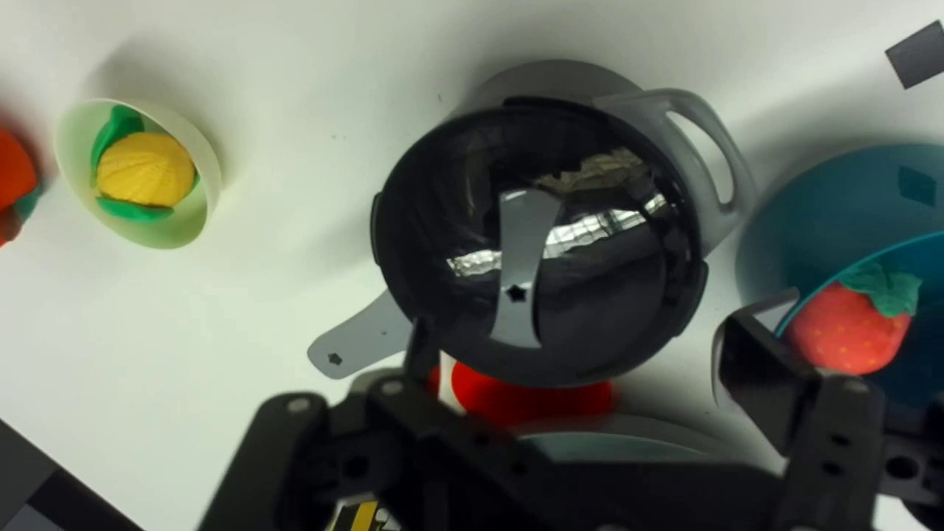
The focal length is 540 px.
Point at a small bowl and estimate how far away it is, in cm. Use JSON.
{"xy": [210, 173], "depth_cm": 27.1}
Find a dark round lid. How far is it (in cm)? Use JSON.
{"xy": [612, 295], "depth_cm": 17.9}
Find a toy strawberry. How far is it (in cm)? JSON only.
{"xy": [848, 325], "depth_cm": 21.3}
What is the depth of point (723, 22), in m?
0.211
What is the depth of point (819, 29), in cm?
20.6
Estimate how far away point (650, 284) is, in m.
0.175
